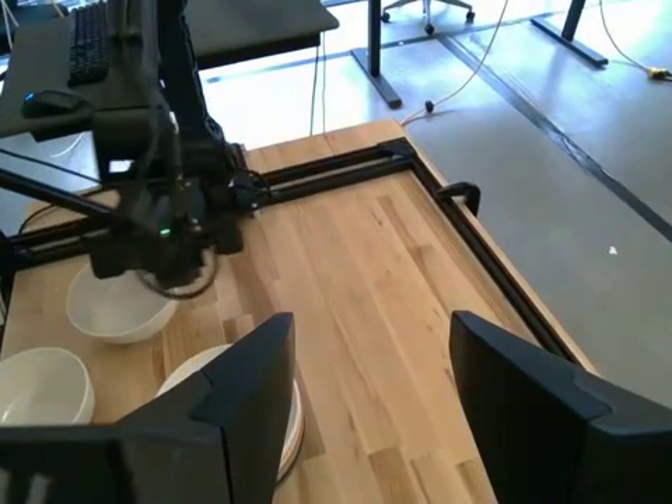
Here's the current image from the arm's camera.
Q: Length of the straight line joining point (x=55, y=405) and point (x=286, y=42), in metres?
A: About 0.868m.
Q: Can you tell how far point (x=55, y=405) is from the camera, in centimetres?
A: About 59.2cm.
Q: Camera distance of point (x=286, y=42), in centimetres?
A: About 105.6cm.
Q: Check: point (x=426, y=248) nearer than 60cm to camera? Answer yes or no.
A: No.
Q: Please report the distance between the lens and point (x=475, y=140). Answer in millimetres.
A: About 2667mm.
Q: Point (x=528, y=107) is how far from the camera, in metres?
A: About 2.873m.
